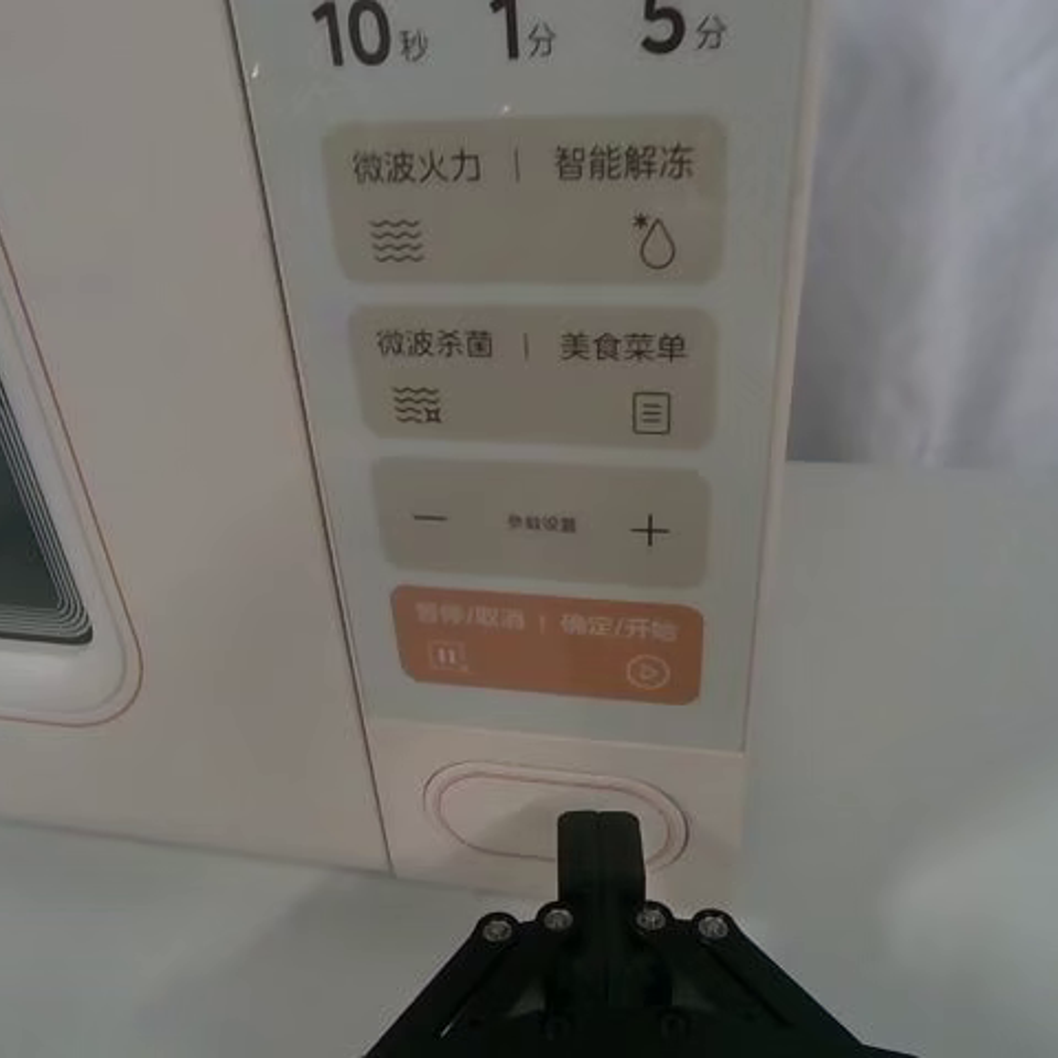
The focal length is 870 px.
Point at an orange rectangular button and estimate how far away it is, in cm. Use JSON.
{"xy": [587, 649], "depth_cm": 16.2}
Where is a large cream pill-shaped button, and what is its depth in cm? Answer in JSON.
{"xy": [499, 810], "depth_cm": 18.9}
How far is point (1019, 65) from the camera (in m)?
0.403
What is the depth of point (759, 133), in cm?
11.5
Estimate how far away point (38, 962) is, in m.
0.206
